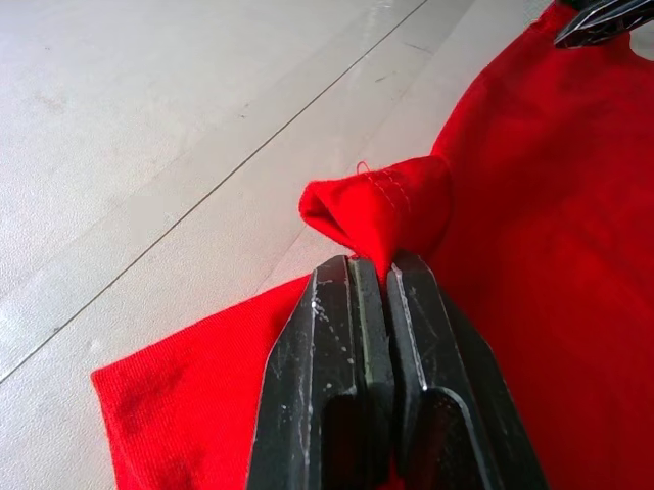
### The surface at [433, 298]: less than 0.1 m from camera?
yes

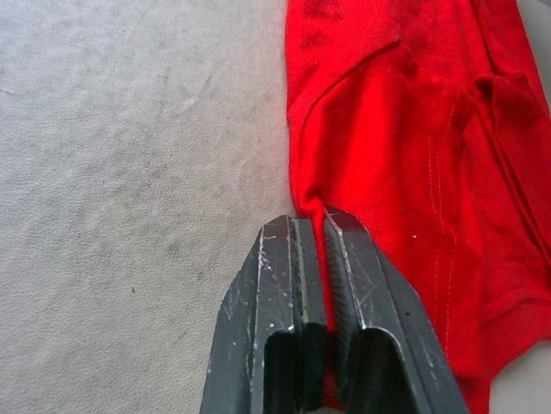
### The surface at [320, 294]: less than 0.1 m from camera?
yes

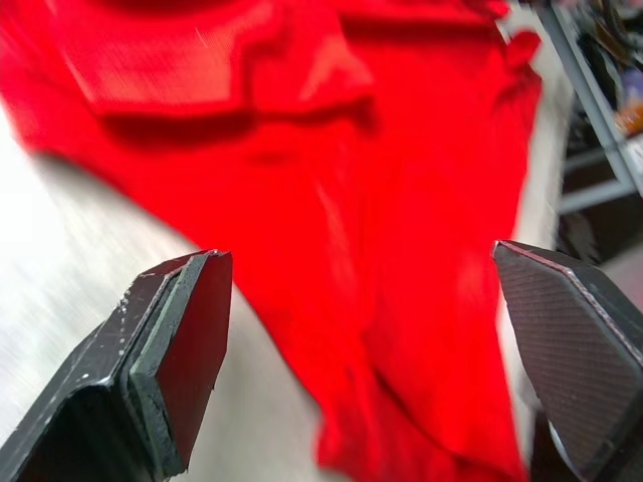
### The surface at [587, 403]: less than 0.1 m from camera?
yes

